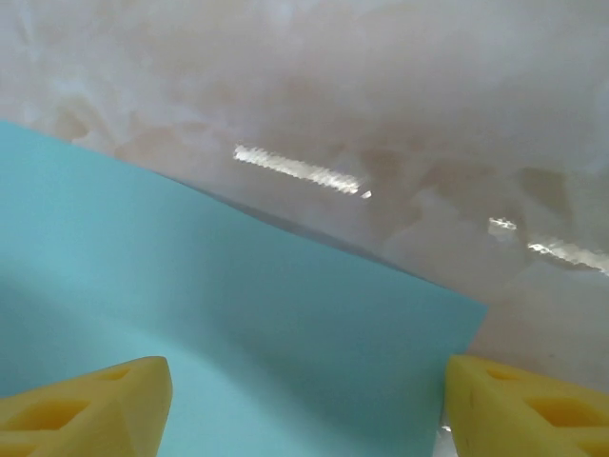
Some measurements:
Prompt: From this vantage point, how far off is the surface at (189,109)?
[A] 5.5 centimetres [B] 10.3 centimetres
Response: B

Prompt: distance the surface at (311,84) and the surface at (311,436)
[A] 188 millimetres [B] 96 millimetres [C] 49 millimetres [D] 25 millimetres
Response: B

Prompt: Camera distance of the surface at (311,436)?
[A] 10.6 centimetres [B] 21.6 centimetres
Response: A

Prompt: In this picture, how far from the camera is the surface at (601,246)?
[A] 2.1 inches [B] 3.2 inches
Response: B

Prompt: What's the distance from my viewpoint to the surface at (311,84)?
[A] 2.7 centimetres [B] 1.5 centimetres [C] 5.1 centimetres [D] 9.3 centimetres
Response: D

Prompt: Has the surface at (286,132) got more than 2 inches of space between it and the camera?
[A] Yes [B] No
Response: A

